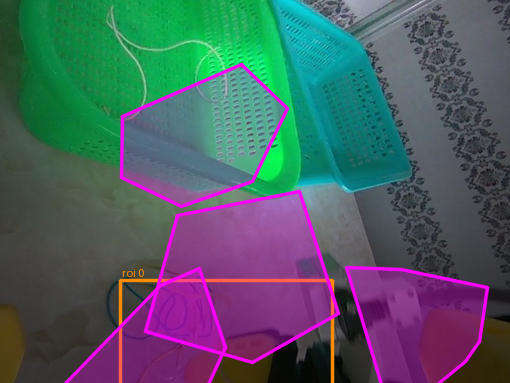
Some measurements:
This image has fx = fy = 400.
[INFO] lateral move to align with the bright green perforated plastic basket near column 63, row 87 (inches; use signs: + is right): -3.2
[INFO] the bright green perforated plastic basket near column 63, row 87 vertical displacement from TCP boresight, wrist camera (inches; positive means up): 1.0
